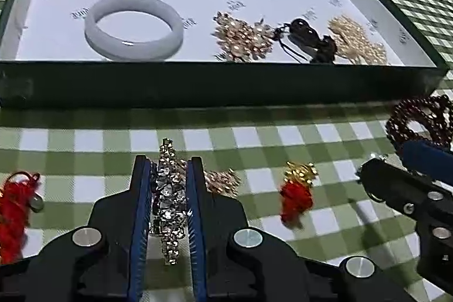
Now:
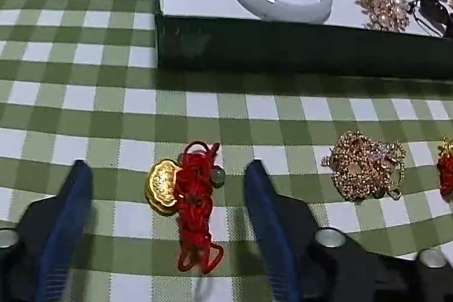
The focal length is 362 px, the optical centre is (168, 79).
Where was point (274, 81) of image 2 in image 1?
[107, 116]
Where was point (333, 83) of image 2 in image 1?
[168, 115]
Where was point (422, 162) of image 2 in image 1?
[261, 188]
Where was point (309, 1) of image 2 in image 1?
[155, 37]
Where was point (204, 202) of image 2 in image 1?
[14, 224]
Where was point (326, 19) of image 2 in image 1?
[171, 54]
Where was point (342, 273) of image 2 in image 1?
on the gripper
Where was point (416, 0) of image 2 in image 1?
[285, 26]
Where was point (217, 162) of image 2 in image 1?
[38, 190]
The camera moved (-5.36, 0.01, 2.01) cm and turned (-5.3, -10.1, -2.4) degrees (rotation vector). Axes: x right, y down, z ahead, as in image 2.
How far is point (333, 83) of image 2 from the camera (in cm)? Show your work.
Match in image 1: (168, 115)
Lens distortion: too large to triangulate
Estimated depth ≈ 18.0 cm
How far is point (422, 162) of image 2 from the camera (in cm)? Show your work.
Match in image 1: (261, 188)
Lens distortion: too large to triangulate
Estimated depth ≈ 14.7 cm
